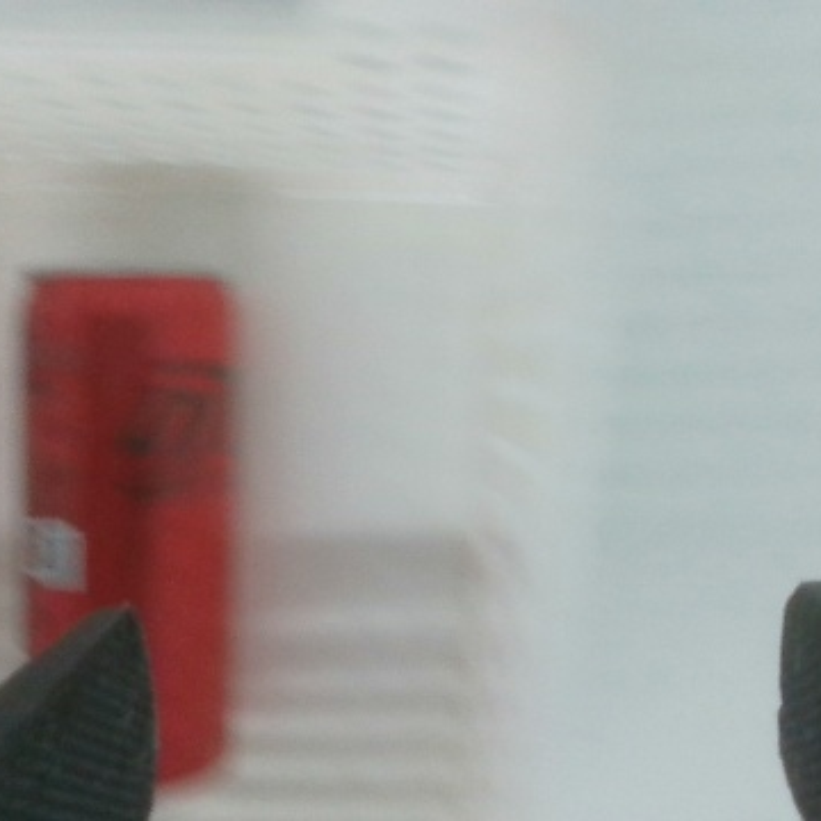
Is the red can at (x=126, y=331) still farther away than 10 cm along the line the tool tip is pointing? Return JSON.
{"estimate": true}
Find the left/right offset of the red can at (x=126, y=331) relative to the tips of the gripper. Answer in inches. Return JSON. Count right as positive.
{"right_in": -3.2}
